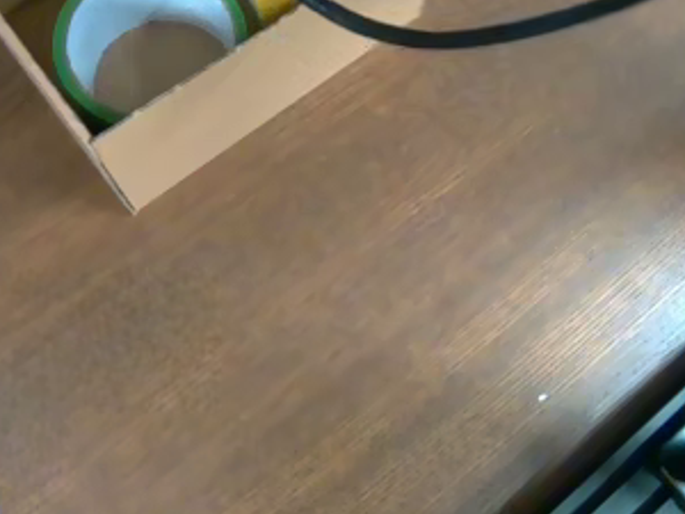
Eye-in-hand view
(1) what depth is the point at [10, 332] at
1: 36.5 centimetres
2: 71.8 centimetres
Solution: 1
(2) Is the green tape roll at [144, 33] out past 20 centimetres from the camera?
1: Yes
2: No
Solution: 1
(3) How far is it from the point at [535, 117] over to the point at [581, 65]?
1: 1.0 centimetres
2: 2.1 centimetres
3: 4.5 centimetres
Solution: 3
(4) How far is the point at [453, 430] from where the picture was taken?
1: 73.1 centimetres
2: 37.2 centimetres
Solution: 2
